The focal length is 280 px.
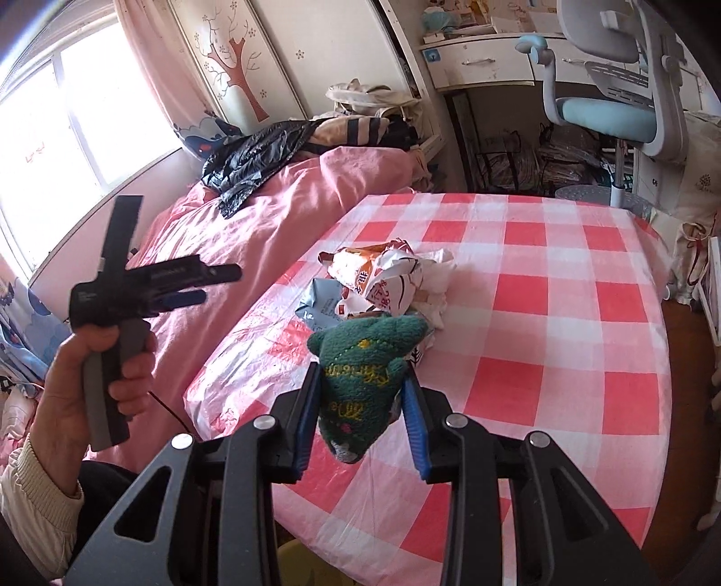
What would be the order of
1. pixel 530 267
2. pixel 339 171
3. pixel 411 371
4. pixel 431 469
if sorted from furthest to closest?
pixel 339 171 > pixel 530 267 > pixel 411 371 > pixel 431 469

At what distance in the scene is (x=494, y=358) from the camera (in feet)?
0.687

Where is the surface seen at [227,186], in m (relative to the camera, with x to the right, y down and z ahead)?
(-0.547, -0.478, 0.977)

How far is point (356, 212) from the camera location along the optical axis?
499mm

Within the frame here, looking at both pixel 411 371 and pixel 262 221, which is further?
pixel 262 221

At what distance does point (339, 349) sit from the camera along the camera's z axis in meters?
0.112

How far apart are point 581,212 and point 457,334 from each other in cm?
27.5

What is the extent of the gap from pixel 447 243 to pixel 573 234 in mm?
175

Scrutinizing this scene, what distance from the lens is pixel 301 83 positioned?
40.37 inches

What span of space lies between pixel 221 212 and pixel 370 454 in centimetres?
71.1

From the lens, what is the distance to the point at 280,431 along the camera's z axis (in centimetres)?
7.5

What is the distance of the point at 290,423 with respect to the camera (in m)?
0.079

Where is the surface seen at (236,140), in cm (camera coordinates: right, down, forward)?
(-61.2, -80.6, 110.4)

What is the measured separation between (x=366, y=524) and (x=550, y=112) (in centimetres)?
86.0

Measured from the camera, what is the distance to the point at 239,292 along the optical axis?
403 mm

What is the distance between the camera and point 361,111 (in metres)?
0.880

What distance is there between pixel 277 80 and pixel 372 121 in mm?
840

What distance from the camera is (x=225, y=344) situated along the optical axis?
34.8 cm

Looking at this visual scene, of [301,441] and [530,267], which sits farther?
[530,267]

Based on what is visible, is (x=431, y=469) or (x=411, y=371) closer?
(x=431, y=469)

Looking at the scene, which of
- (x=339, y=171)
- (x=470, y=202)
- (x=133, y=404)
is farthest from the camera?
(x=339, y=171)

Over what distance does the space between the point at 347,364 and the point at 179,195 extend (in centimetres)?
167.8

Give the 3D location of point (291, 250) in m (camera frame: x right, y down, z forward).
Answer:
(-0.117, -0.089, 0.459)

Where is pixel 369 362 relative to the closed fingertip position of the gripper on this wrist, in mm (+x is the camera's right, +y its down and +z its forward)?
(2, -14, -23)

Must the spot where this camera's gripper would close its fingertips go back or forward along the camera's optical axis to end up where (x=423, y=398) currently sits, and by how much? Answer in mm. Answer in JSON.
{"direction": "back", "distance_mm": 39}

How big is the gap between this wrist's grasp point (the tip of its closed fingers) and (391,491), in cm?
10.2

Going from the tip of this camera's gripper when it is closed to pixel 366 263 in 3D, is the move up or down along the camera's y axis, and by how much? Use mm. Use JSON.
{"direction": "up", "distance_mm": 73}
